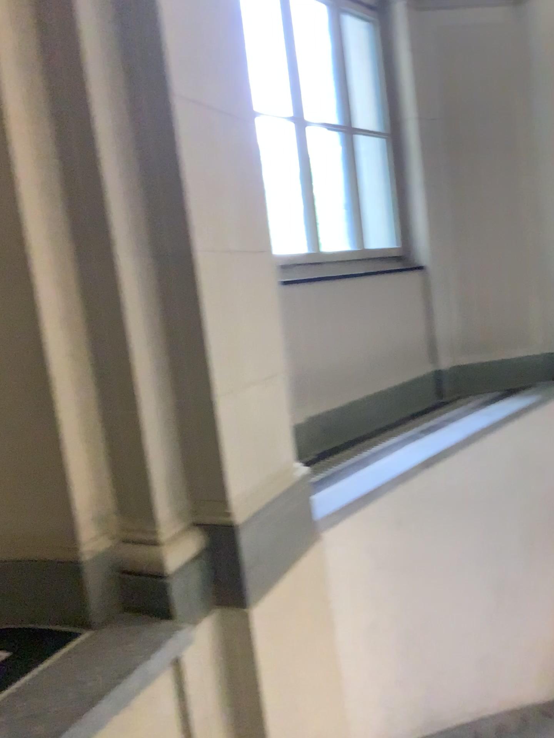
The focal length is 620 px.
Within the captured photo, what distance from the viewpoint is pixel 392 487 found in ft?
10.8

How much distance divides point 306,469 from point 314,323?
4.28ft

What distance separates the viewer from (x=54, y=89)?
78.5 inches

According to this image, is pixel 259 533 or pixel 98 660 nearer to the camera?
pixel 98 660

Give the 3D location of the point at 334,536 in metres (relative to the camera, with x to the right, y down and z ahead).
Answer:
(0.27, 0.79, 2.89)

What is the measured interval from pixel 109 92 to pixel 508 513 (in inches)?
149

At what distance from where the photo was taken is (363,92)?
461cm

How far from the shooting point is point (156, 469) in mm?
2125

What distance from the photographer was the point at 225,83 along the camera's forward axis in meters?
2.35

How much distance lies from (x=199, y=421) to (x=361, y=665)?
171 centimetres

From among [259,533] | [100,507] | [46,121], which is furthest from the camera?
[259,533]

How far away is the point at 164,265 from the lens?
214 cm

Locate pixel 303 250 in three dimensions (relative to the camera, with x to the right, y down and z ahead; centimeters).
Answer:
(16, -76, 404)

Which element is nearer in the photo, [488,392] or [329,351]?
[329,351]

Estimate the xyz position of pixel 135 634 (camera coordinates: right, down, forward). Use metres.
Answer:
(-0.45, 0.85, 1.97)

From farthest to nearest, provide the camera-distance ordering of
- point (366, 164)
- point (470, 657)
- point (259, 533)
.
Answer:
point (366, 164), point (470, 657), point (259, 533)

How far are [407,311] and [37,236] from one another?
3.38 m

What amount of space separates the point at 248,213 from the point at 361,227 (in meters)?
2.27

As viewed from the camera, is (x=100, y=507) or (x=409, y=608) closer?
(x=100, y=507)

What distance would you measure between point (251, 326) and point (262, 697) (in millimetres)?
1371

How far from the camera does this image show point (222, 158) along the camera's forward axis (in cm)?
230

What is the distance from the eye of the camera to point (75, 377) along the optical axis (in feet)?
6.84

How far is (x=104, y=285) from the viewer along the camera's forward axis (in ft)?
6.69
